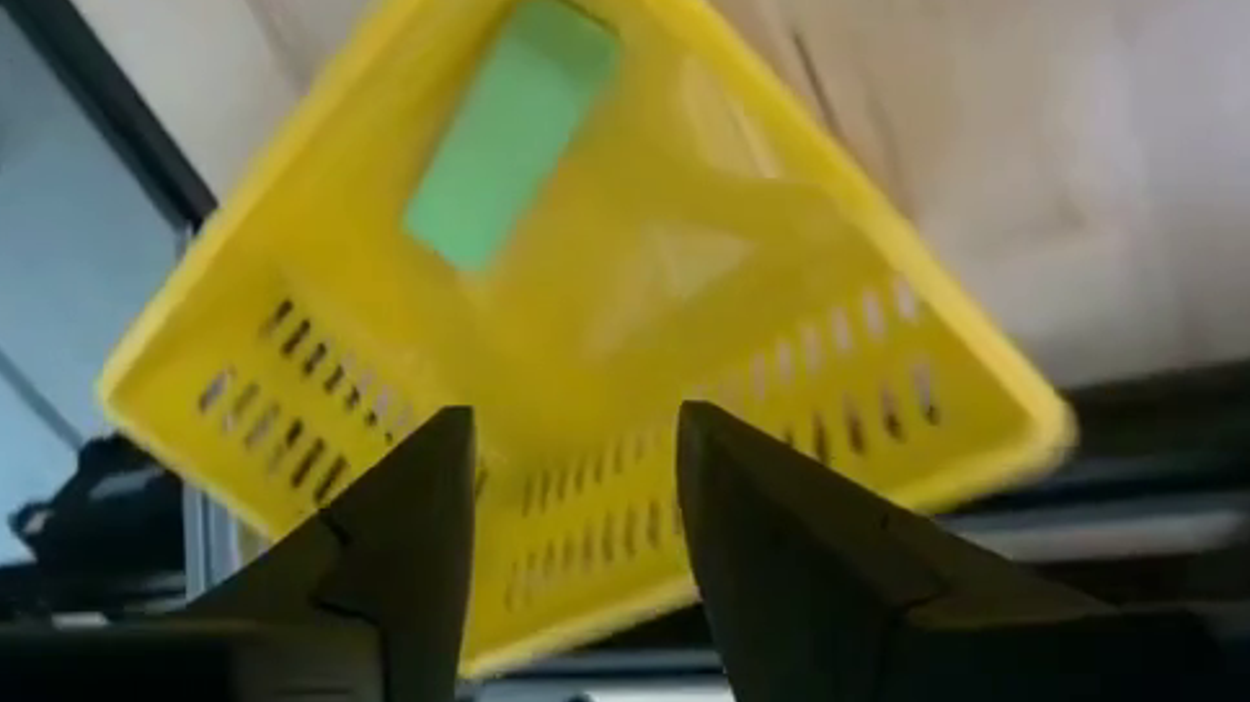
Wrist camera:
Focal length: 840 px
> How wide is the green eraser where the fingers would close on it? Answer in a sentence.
A grasp on the green eraser requires a jaw opening of about 2.2cm.
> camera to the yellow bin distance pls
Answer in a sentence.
Along the camera's viewing axis, the yellow bin is 18.1cm out.
